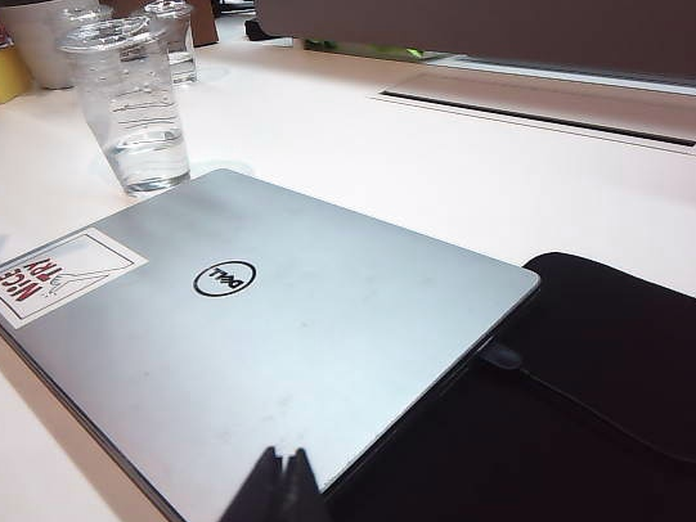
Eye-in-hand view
Q1. How much is the distance from the laptop at pixel 259,323 to the coffee cup at pixel 134,106 (inches)? Roughly is fine.
A1. 11 in

Q2. What distance separates point 600,22 from the camera (inches)? Roughly is fine.
A2. 25 in

Q3. Say the depth of the laptop at pixel 259,323. In inches, please. Roughly is fine.
A3. 13 in

Q4. From the viewpoint of this shot, is the coffee cup at pixel 134,106 under 9 in away? Return a boolean.
A4. false

Q5. Need depth of point 179,233 from the camera. In inches, please. Roughly is fine.
A5. 17 in

Q6. Please tell me whether point 143,435 or point 23,9 is farther from the camera.
A6. point 23,9

Q7. Check: point 530,220 nearer than 10 in to camera? Return a boolean.
A7. false

Q8. Please report the distance between the lens and point 555,487. In inches, please. Roughly is fine.
A8. 9 in

